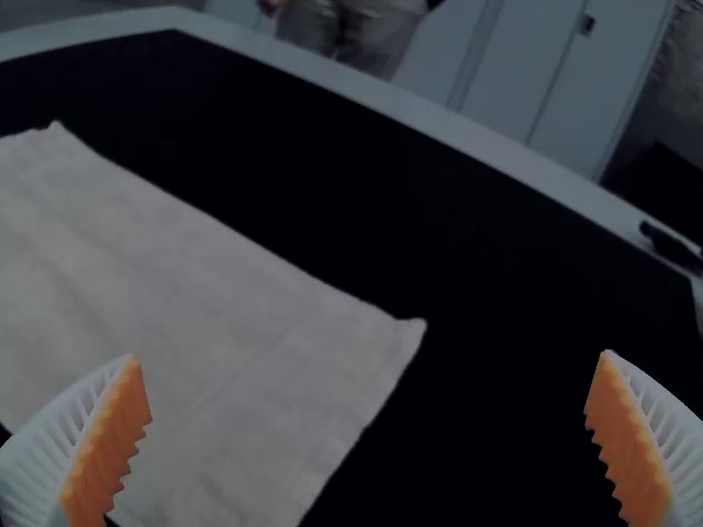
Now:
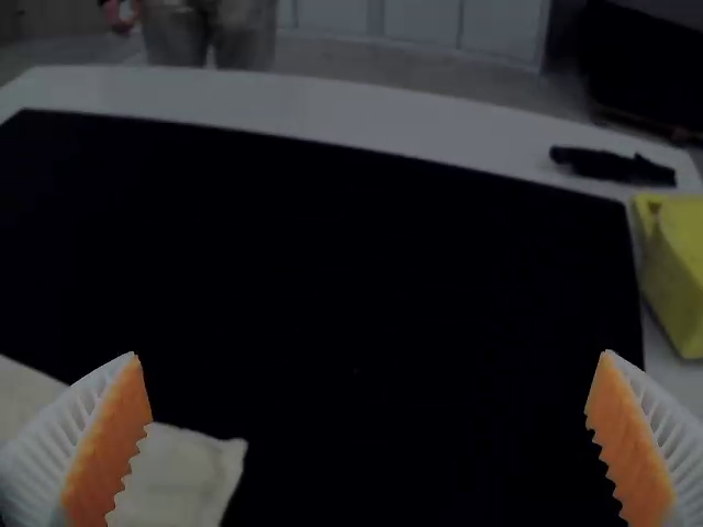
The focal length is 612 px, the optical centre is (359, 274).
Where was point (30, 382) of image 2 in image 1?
[198, 218]
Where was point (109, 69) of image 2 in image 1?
[256, 31]
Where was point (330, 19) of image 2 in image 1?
[414, 85]
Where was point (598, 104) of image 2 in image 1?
hidden
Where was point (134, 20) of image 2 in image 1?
[280, 4]
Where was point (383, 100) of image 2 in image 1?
[506, 145]
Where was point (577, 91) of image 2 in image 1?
hidden
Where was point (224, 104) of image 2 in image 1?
[372, 96]
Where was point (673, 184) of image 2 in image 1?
out of view
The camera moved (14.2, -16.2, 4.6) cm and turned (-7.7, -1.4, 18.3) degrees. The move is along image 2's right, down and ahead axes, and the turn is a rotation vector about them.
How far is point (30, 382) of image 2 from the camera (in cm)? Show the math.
In image 1: (198, 218)
Lens distortion: too large to triangulate
Depth by eye ~ 44.1 cm
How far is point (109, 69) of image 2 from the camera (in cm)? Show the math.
In image 1: (256, 31)
Lens distortion: too large to triangulate
Depth by eye ~ 107.8 cm
